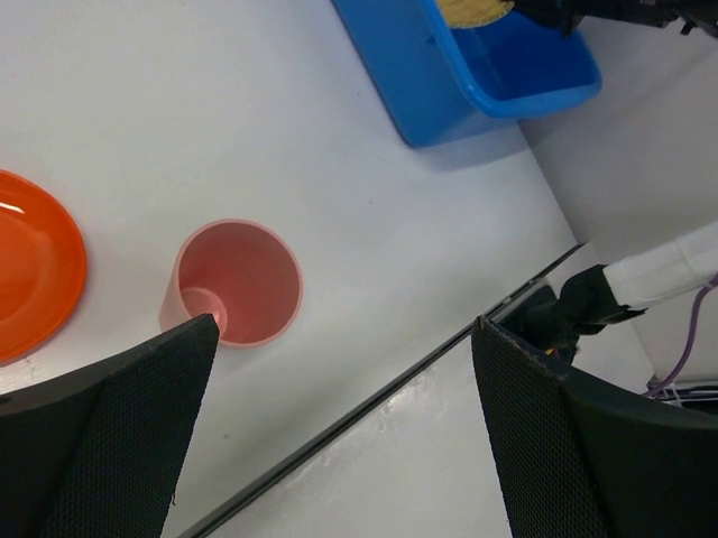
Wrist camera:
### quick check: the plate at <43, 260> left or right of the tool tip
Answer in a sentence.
The plate at <43, 260> lies to the gripper's left.

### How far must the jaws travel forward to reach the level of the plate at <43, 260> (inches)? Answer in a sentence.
Ignoring sideways offset, the plate at <43, 260> is ahead of the fingertips along the gripper's pointing direction by 5.3 in.

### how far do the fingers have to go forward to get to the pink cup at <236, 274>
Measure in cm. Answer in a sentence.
The forward offset of the pink cup at <236, 274> from the gripper's fingertips along the gripper's axis is 14.5 cm.

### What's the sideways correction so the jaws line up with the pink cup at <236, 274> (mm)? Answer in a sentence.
In the left-right direction, the pink cup at <236, 274> is displaced from the claw by 95 mm left.

